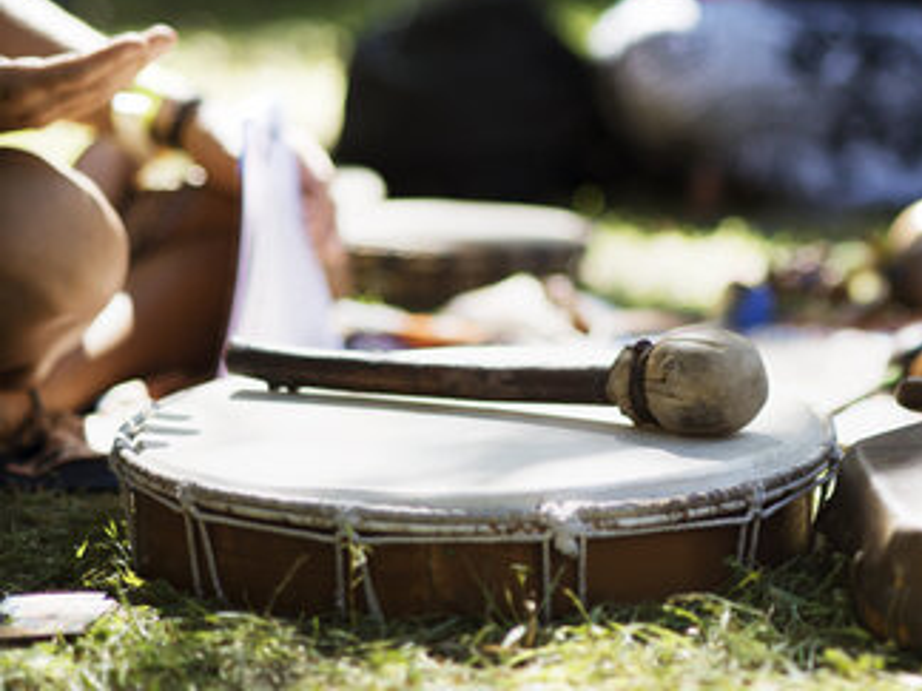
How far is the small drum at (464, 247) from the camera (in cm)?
266.6
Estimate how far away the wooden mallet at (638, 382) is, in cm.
204.0
